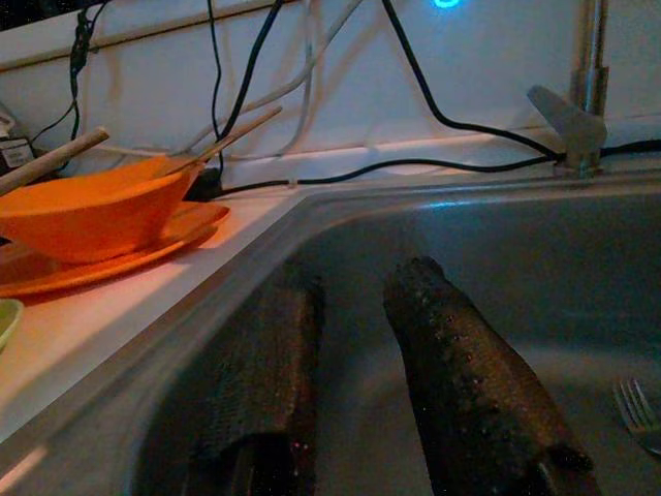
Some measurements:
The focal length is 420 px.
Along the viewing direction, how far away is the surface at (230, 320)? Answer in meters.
I'd say 0.240 m.

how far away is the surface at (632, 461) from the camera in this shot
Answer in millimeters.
305 mm.

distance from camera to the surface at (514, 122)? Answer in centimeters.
41.5 cm or so.

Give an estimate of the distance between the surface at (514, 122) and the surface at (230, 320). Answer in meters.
Approximately 0.344 m.

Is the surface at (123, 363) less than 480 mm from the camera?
yes

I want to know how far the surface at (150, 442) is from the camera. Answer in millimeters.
Close to 159 mm.

